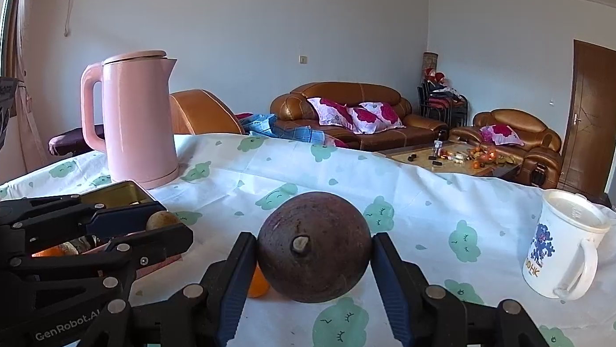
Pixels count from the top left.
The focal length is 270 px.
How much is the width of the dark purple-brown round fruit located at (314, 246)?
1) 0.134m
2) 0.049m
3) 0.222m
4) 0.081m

2

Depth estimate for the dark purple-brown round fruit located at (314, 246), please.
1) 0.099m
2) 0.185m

1

